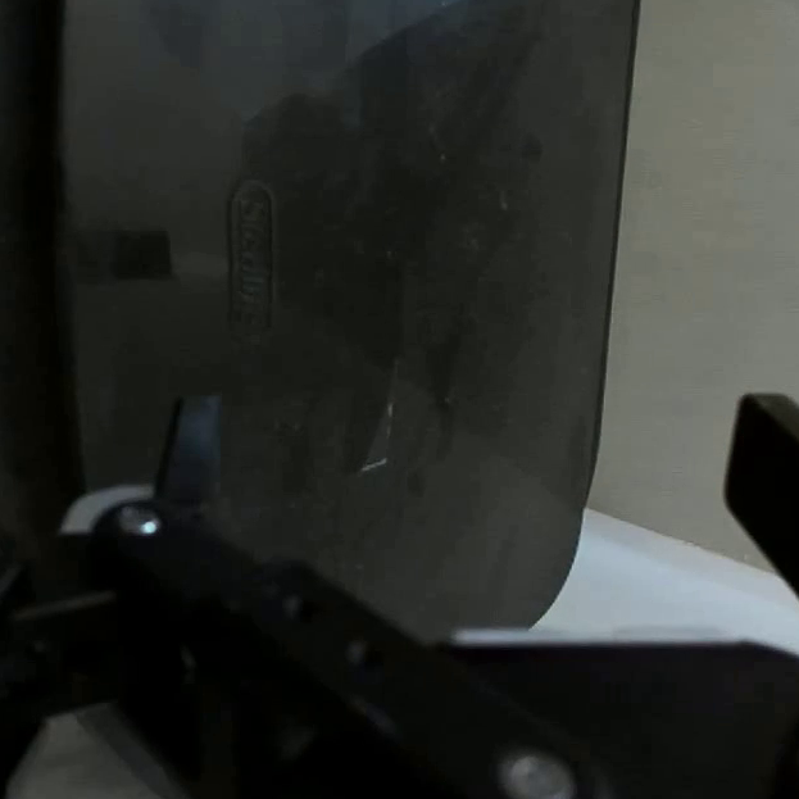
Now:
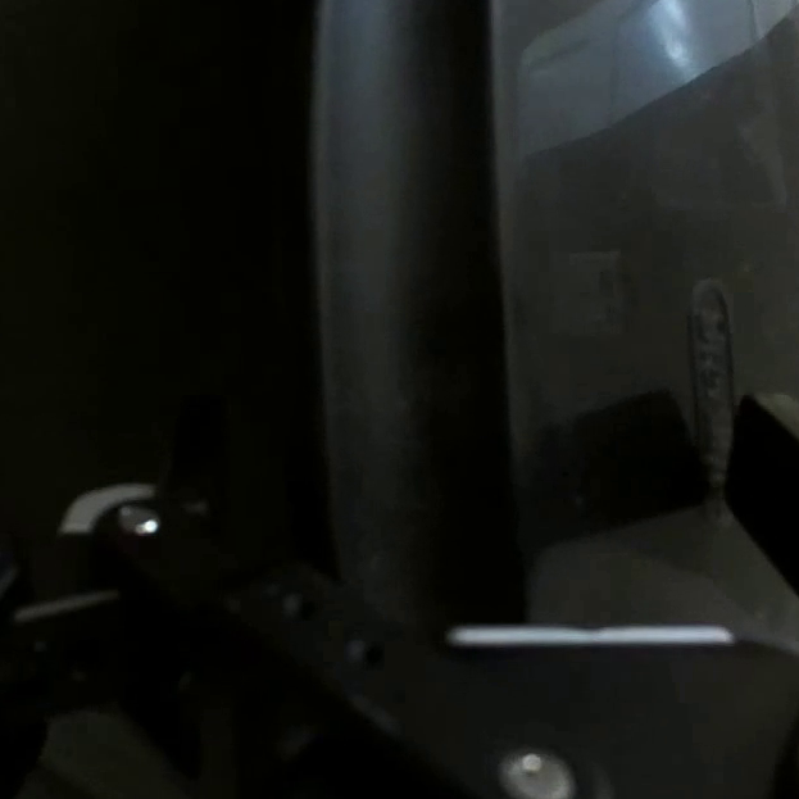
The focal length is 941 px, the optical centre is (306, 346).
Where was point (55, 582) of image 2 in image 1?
on the gripper
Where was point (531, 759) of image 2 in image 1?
on the gripper
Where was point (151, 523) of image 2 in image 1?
on the gripper
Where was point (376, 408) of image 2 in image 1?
out of view
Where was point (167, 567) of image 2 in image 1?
on the gripper
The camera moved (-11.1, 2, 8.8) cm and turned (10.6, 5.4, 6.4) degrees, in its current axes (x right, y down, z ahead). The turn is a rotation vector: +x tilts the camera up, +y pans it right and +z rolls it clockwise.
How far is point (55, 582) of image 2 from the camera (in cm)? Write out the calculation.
In image 1: it moves with the camera, so can't triangulate
Depth by eye ≈ 11.2 cm
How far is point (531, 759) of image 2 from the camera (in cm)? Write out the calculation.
In image 1: it moves with the camera, so can't triangulate
Depth by eye ≈ 7.1 cm
